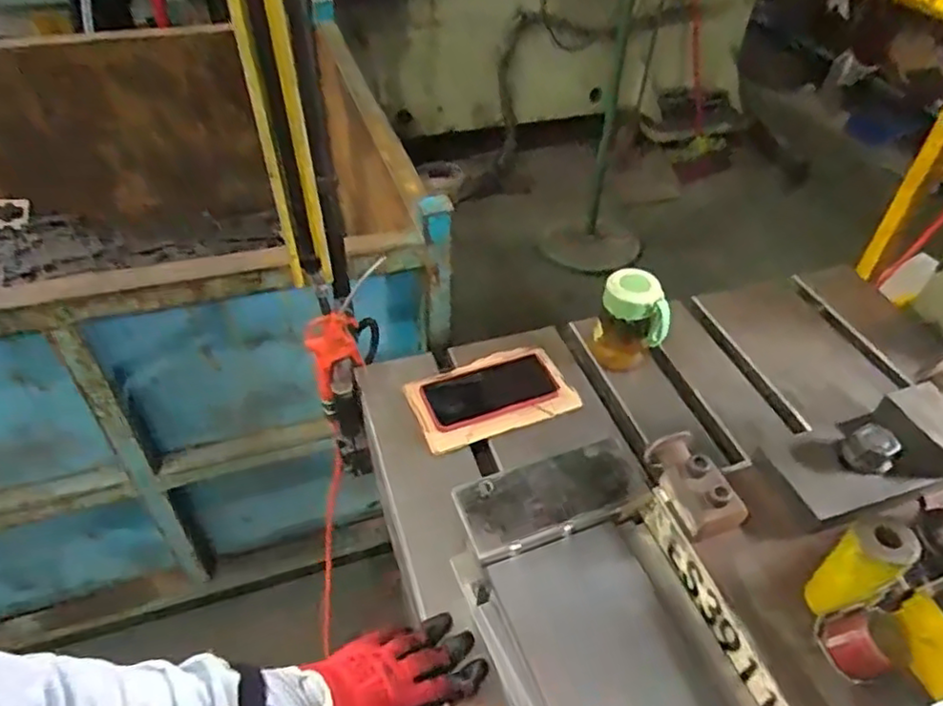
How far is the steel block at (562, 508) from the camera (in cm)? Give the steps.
Opposite edges: (464, 529), (640, 471)
Real size ≈ 16.2 cm
Apparent size = √((640 − 464)² + (529 − 471)²) = 185 px
Focal length ≈ 650 px
Depth = focal length × real size ÷ apparent size = 650 × 16.2 ÷ 185 = 56.9 cm
